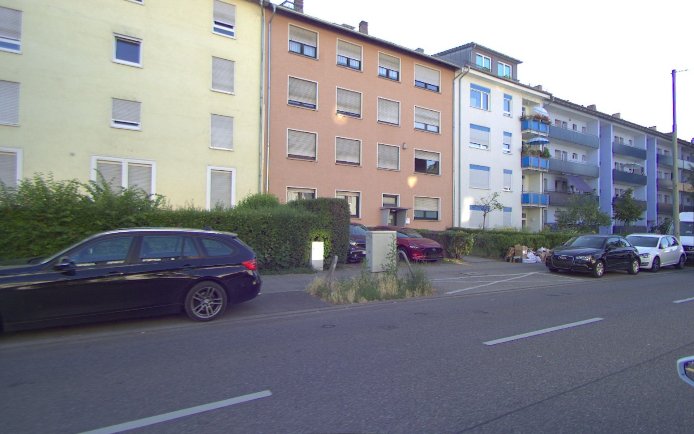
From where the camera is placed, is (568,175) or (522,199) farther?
(568,175)

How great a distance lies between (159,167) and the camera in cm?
1593

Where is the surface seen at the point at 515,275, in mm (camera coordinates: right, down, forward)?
(5229, 1677, 11231)

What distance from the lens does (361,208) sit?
2129 centimetres

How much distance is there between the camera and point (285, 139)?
18859mm

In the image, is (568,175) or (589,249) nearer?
(589,249)

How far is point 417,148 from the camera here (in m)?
23.6

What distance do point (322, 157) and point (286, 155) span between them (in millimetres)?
2138

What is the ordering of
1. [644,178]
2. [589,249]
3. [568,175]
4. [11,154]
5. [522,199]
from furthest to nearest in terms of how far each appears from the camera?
[644,178] → [568,175] → [522,199] → [11,154] → [589,249]

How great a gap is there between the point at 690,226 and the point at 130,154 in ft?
89.9

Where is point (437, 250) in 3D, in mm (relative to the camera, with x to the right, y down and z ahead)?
(3531, 1210, 14305)

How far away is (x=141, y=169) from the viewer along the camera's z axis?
51.7ft

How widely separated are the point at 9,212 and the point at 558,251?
51.1ft

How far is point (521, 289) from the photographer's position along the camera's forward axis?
859cm

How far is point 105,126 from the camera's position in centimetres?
1493

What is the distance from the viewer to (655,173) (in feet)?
148

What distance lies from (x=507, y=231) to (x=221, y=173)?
51.9ft

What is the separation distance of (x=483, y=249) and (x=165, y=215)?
1516 cm

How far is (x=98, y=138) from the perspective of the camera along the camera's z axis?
1481 cm

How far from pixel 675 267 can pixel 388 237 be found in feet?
45.8

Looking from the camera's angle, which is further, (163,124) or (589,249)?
(163,124)

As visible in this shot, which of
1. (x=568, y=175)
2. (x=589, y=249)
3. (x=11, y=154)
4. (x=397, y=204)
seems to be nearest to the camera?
(x=589, y=249)

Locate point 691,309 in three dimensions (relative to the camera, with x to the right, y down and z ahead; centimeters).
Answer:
(625, 158, 650)
